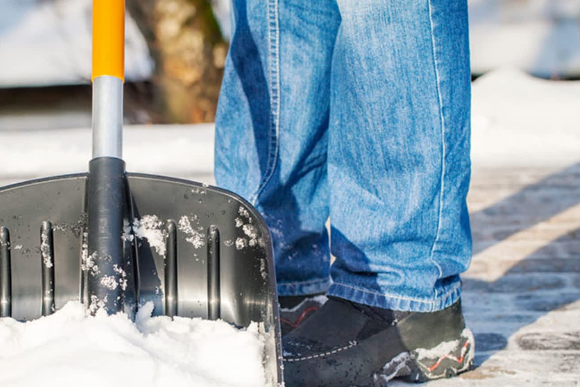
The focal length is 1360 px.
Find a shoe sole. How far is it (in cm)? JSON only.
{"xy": [405, 371], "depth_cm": 151.5}
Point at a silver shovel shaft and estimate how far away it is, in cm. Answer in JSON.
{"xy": [107, 116], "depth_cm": 144.1}
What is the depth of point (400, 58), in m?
1.434
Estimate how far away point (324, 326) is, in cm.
152.6
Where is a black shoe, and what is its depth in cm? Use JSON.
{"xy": [372, 349], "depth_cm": 149.6}
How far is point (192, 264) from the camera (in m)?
1.440
